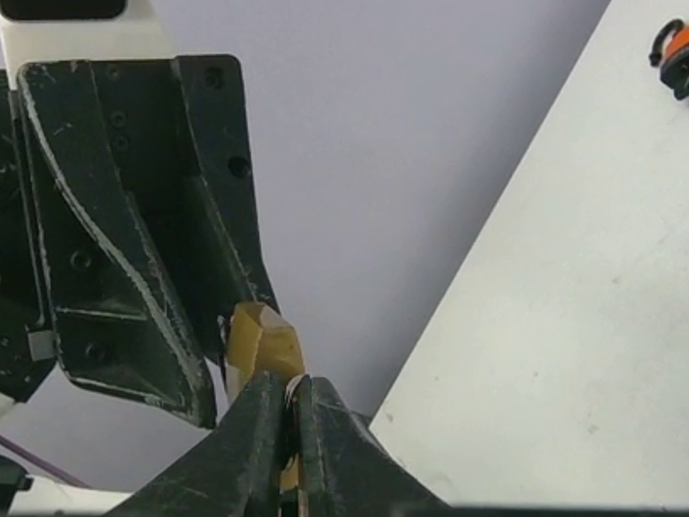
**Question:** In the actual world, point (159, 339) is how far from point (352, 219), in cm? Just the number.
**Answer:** 58.7

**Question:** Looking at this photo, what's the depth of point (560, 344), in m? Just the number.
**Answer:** 0.589

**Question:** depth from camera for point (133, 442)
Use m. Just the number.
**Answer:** 0.761

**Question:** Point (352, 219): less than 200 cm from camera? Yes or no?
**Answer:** yes

